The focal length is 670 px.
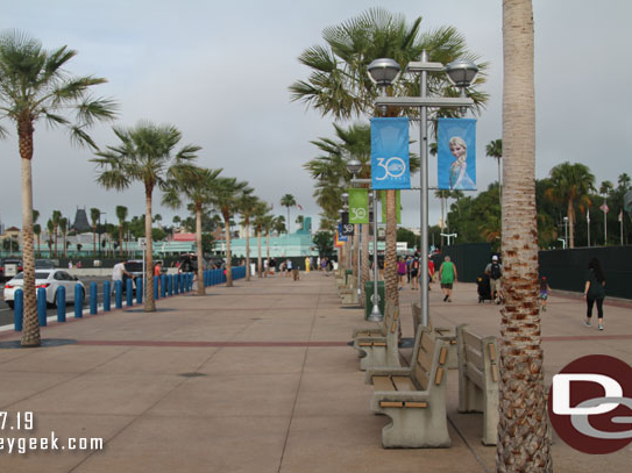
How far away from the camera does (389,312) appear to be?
10.2 m

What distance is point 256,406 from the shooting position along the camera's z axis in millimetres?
7869

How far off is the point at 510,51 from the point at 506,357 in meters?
2.21

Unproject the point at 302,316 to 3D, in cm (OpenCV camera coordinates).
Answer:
(-41, 234, 1945)

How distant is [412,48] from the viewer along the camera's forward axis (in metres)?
14.3

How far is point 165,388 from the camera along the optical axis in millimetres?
8872

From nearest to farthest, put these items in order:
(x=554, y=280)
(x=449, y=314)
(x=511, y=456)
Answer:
1. (x=511, y=456)
2. (x=449, y=314)
3. (x=554, y=280)

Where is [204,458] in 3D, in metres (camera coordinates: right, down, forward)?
(-0.97, 1.94, 5.81)

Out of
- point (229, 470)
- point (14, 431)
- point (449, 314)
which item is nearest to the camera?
point (229, 470)

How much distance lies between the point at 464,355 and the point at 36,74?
10271 millimetres

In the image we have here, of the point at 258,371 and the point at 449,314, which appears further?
the point at 449,314

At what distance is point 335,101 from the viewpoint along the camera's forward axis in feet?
49.2

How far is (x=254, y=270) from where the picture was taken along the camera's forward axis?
74.7m

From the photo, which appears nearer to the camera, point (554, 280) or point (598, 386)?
point (598, 386)

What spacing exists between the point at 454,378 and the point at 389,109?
6770 millimetres

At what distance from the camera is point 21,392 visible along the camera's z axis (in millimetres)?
8544

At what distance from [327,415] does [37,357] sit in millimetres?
6529

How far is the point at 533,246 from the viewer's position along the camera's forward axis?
186 inches

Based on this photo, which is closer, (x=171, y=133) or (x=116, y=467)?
(x=116, y=467)

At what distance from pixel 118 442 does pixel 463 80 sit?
7.50 m

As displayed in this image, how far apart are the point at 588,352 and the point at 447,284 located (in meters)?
12.4

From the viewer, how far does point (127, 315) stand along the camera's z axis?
805 inches

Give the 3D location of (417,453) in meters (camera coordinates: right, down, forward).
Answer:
(0.90, 1.94, 5.99)
